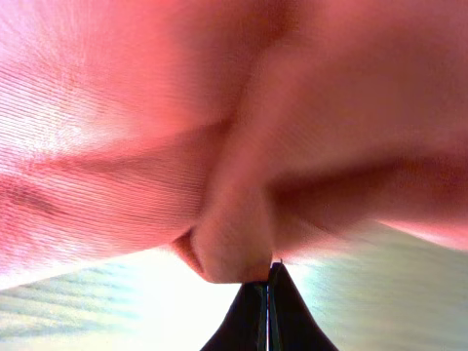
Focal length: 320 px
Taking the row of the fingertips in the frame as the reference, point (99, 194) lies above it.
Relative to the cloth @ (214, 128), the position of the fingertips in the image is lower.
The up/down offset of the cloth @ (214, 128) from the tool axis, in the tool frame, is 0.037 meters up.
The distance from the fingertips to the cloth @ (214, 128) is 0.061 meters.
